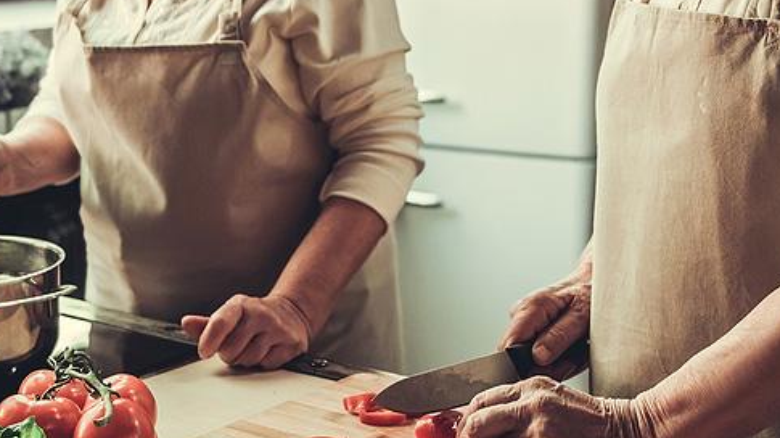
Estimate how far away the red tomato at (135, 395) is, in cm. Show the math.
Opposite edges: (105, 378), (158, 414)
Real size ≈ 5.3 cm
Size in pixels = sqrt((158 - 105)^2 + (414 - 378)^2) = 64 px
Focal length ≈ 1500 px
Distance from the camera = focal length * real size / size in pixels = 1500 * 5.3 / 64 = 124.2 cm
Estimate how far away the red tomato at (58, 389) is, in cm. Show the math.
Opposite edges: (20, 382), (90, 395)
Real size ≈ 6.0 cm
Size in pixels = sqrt((90 - 20)^2 + (395 - 382)^2) = 71 px
Distance from the camera = focal length * real size / size in pixels = 1500 * 6.0 / 71 = 126.8 cm
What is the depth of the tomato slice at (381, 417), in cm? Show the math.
Opposite edges: (358, 417), (408, 418)
Real size ≈ 4.3 cm
Size in pixels = sqrt((408 - 358)^2 + (418 - 417)^2) = 50 px
Distance from the camera = focal length * real size / size in pixels = 1500 * 4.3 / 50 = 129.0 cm
